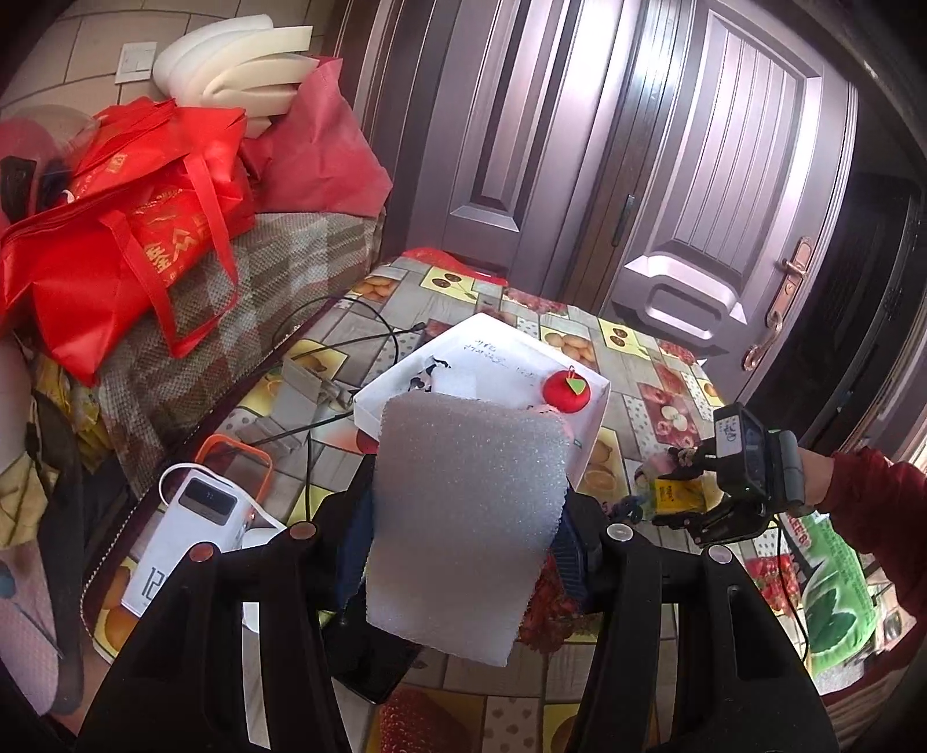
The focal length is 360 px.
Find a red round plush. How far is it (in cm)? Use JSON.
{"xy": [558, 393], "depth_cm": 48.7}
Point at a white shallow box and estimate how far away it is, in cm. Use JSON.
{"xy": [510, 364], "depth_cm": 56.8}
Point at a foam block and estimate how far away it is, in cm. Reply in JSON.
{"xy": [471, 476], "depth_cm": 8.7}
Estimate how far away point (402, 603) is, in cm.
9.7
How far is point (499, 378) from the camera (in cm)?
53.3
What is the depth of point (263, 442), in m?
0.328
